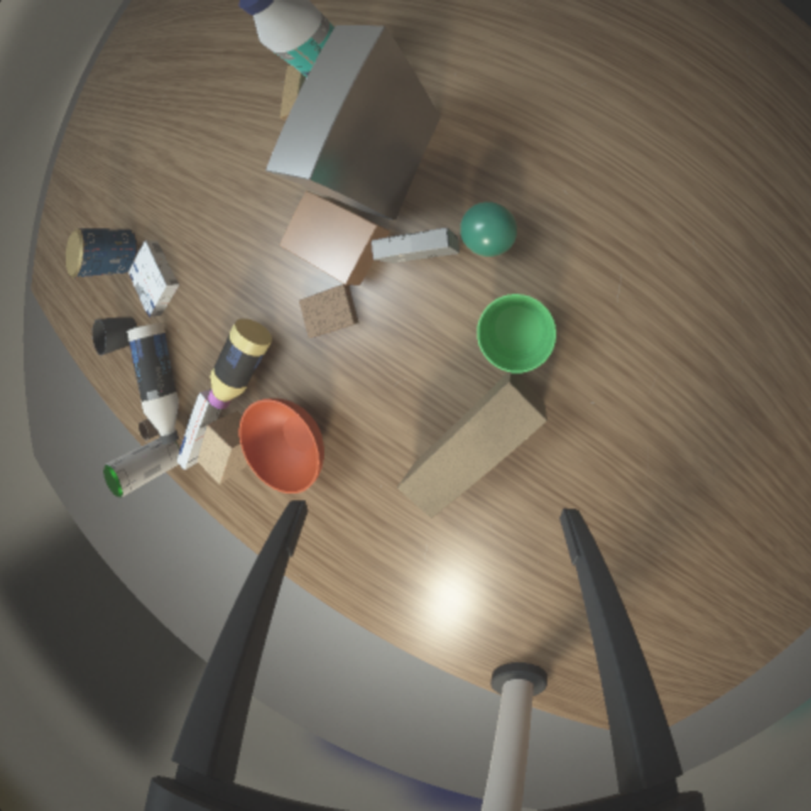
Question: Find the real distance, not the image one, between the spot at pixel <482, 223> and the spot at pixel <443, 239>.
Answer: 3.4cm

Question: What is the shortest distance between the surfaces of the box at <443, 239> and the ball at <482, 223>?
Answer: 0.7cm

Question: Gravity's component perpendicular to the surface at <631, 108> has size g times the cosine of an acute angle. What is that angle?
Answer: 0 degrees

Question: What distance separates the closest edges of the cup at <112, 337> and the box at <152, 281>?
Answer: 6.6cm

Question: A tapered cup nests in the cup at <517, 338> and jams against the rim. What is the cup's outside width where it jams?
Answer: 6.0cm

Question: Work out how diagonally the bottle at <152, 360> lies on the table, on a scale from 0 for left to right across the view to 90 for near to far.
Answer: 82 degrees

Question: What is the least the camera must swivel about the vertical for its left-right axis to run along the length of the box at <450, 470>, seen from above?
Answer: 49 degrees

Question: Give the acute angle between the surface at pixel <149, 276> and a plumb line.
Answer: 89 degrees

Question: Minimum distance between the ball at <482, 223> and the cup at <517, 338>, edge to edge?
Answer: 3.7cm

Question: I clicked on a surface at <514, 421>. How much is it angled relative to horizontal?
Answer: 0 degrees

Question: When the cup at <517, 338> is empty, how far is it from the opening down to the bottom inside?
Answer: 5.0cm

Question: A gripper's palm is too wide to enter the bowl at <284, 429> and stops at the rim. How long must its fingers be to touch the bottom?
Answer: 4.6cm

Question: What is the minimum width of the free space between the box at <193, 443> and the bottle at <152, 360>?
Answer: 2.0cm

